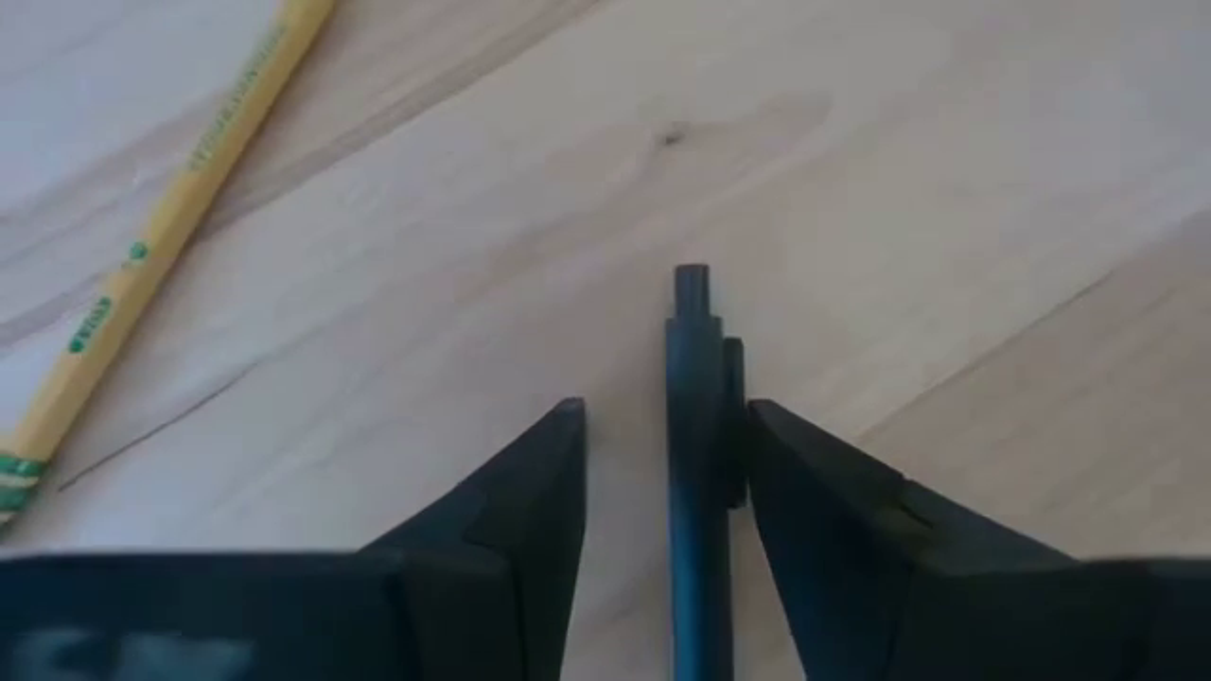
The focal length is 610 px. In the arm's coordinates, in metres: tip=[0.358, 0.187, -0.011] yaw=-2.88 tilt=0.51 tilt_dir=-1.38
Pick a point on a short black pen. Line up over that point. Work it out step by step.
Short black pen: pixel (699, 445)
Spot straight below the gripper: (663, 443)
Gap right in the picture ≈ 0.005 m
Gap up in the picture ≈ 0.000 m
Picture right, in the arm's axes = (cos(yaw), sin(yaw)) = (cos(-2.88), sin(-2.88)) = (-0.966, -0.259)
Picture up, in the arm's axes = (-sin(yaw), cos(yaw)) = (0.259, -0.966)
Move = gap right * picture right + gap up * picture up = 0.005 * (-0.966, -0.259) + 0.000 * (0.259, -0.966) = (-0.005, -0.001) m
Goal = tip + move = (0.358, 0.187) + (-0.005, -0.001) = (0.353, 0.186) m
Length of the move = sqrt((-0.005)^2 + (-0.001)^2) = 0.005 m
Lined up already (within 0.02 m)? 0.005 < 0.02, so yes
